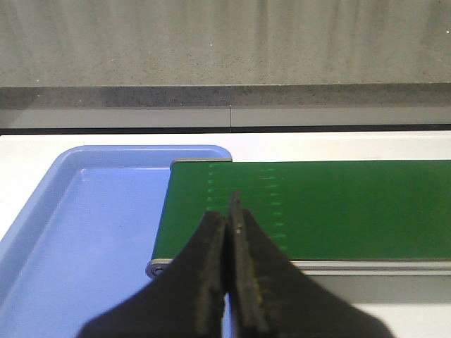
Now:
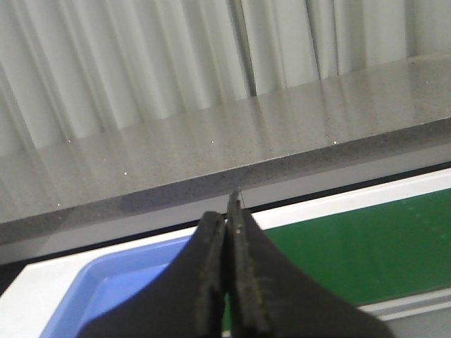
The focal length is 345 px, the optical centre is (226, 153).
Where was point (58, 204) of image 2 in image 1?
[37, 80]
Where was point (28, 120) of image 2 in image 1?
out of view
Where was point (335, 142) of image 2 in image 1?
[338, 81]
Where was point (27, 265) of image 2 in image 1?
[1, 136]
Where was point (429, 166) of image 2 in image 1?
[419, 124]
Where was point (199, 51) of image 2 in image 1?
out of view
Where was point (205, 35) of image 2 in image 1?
out of view
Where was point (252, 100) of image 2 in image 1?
[260, 1]
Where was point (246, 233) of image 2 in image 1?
on the gripper
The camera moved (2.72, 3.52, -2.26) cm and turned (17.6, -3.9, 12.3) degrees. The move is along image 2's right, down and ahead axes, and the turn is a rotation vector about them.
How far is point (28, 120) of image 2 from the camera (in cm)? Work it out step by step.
Match in image 1: out of view, so can't triangulate
Estimated depth ≈ 115.6 cm
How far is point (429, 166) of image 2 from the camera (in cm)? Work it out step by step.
Match in image 1: (419, 124)
Lens distortion: small
Without the rotation = (419, 124) rotated by (-17.6, 3.9, -12.3) degrees = (452, 186)
Disparity in x = 452 - 429 = 23 px
Pixels from centre = 452 - 226 = 226 px
Depth = (focal length · move right - pixels from centre · move ahead) / disparity = (345 · 2.72 - 226 · (-2.26)) / 23 = (938.4 - (-510.76)) / 23 = 1449.16 / 23 = 63.0 cm
